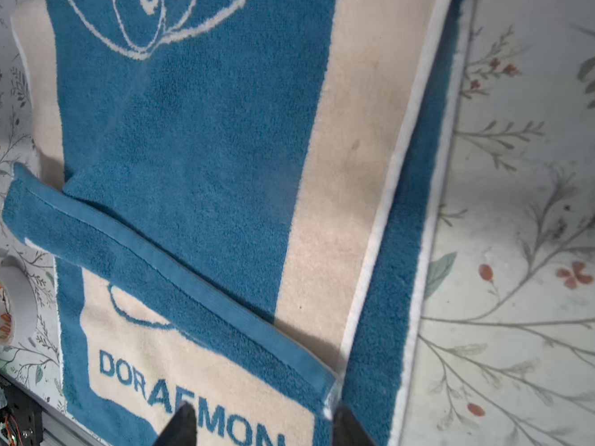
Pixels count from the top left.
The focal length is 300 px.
With respect to the floral table cover at (557, 420), the towel at (227, 125) is positioned to the left in the frame.
the on-screen vertical direction for getting the floral table cover at (557, 420) to the towel at (227, 125) is up
